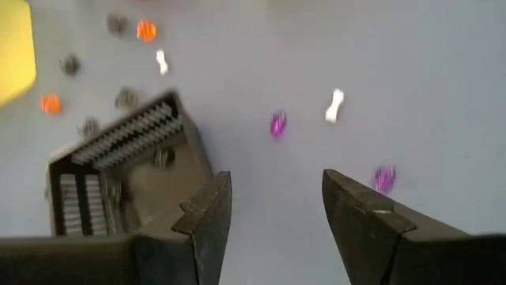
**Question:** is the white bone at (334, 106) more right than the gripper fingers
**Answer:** Yes

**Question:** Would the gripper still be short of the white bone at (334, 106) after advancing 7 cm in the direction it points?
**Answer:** Yes

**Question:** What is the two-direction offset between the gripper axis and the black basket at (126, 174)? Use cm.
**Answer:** Left 14.8 cm and down 7.7 cm

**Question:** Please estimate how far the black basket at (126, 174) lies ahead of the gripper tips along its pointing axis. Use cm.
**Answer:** Approx. 15.7 cm

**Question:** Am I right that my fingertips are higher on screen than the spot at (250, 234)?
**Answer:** Yes

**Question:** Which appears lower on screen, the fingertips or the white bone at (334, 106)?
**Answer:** The fingertips

